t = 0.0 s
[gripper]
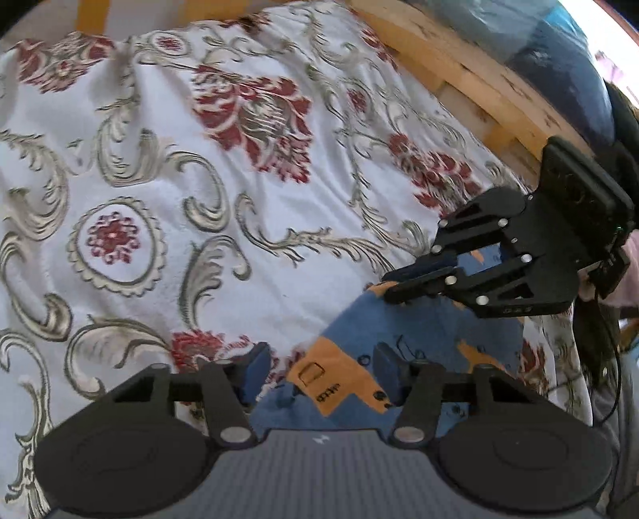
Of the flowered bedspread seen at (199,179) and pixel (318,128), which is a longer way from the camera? Pixel (318,128)
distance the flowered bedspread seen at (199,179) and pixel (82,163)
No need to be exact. 11 cm
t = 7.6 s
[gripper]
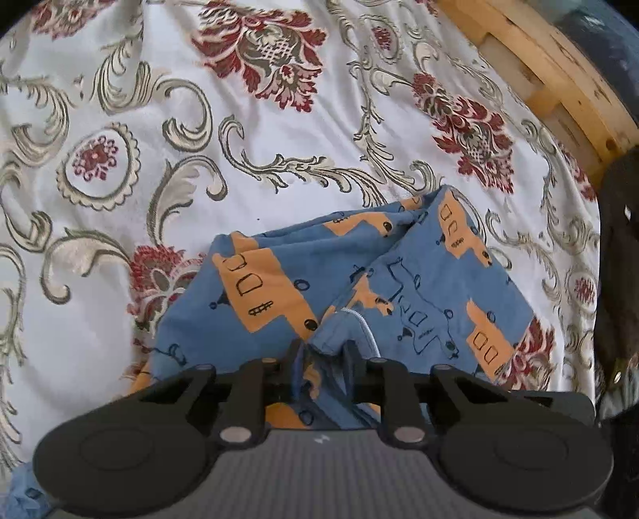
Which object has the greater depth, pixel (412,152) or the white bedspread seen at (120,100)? Pixel (412,152)
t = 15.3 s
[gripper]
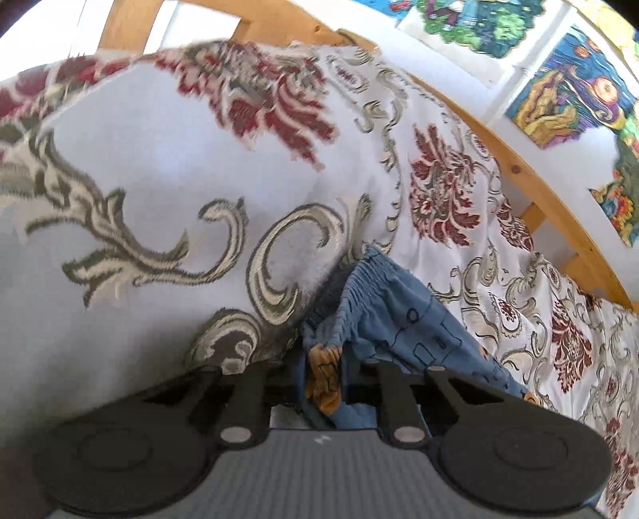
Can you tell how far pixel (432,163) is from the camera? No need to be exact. 33 cm
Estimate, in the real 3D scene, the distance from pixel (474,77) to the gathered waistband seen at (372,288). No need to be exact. 65 cm
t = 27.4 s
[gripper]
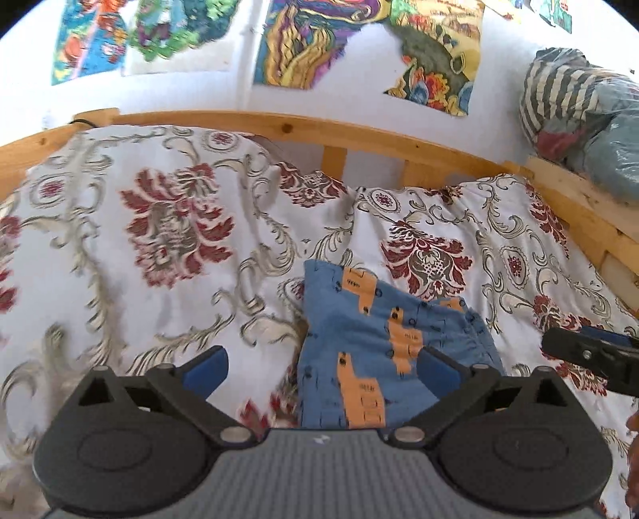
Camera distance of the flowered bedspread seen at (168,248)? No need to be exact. 32 cm
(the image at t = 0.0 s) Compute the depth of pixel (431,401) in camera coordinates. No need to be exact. 7 cm
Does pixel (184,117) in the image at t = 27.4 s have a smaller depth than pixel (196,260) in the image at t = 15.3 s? No
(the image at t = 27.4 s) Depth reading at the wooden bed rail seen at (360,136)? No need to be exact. 58 cm
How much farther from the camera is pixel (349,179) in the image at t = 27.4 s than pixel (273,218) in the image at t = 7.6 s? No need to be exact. 41 cm
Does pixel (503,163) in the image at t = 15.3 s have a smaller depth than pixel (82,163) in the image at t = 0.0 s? No
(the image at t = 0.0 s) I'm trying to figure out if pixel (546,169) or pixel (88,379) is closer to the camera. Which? Pixel (88,379)
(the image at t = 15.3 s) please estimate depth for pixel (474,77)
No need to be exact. 50 cm
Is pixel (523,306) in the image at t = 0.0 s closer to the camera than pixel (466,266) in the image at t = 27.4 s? Yes
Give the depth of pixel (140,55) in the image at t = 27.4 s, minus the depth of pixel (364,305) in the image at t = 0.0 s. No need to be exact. 21 cm
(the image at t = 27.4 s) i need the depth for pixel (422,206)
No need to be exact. 58 cm
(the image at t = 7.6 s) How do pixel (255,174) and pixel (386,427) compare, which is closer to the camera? Pixel (386,427)
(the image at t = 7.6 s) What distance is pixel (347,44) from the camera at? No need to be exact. 27 cm
